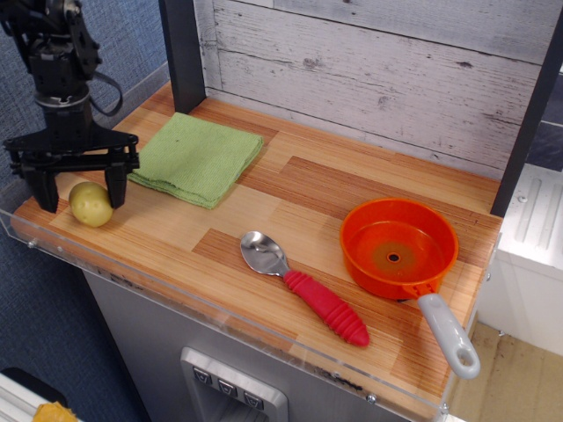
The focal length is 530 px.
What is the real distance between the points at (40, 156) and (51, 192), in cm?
3.4
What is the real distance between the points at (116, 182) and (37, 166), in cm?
6.2
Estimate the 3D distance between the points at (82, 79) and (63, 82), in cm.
1.5
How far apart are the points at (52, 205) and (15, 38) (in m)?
0.149
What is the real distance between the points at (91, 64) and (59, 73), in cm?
2.6
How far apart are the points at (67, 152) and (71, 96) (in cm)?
5.1
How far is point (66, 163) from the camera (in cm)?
44.0
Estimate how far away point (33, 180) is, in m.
0.434
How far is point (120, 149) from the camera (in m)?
0.448
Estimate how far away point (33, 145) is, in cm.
42.4
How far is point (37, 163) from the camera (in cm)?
43.4
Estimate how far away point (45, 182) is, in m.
0.440
